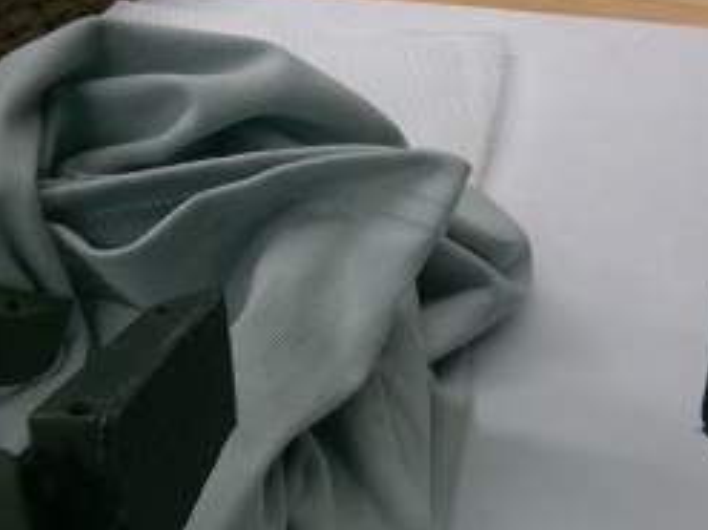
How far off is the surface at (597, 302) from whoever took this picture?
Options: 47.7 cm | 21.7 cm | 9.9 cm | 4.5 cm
21.7 cm
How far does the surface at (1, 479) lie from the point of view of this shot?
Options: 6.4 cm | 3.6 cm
6.4 cm
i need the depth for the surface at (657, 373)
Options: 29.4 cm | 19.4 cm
19.4 cm
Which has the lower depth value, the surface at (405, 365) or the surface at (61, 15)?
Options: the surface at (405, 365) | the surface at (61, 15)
the surface at (405, 365)
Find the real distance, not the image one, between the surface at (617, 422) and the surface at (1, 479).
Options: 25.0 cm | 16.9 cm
16.9 cm
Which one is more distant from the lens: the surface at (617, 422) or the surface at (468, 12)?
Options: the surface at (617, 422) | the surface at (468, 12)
the surface at (468, 12)
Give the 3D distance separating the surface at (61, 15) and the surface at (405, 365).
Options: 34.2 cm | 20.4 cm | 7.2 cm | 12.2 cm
34.2 cm
